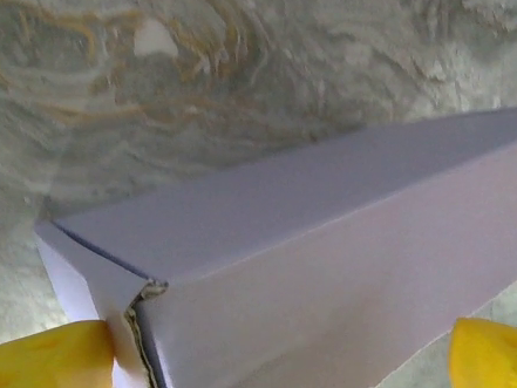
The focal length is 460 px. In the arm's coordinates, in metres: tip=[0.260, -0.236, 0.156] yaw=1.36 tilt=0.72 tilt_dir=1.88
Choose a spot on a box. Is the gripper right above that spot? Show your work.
Box: at (362, 244)
Going straight down, the gripper lands at: (280, 346)
Error right in the image ≈ 0.023 m
Error up in the image ≈ 0.018 m
Image right, in the arm's axes = (cos(yaw), sin(yaw)) = (cos(1.36), sin(1.36)) = (0.209, 0.978)
Image up, in the arm's axes = (-sin(yaw), cos(yaw)) = (-0.978, 0.209)
Move = error right × image right + error up × image up = 0.023 × (0.209, 0.978) + 0.018 × (-0.978, 0.209) = (-0.013, 0.026) m
Goal = tip + move = (0.260, -0.236) + (-0.013, 0.026) = (0.247, -0.210) m
Length of the move = √((-0.013)² + 0.026²) = 0.029 m
Lined up (within 0.02 m)? 0.029 ≥ 0.02, so no
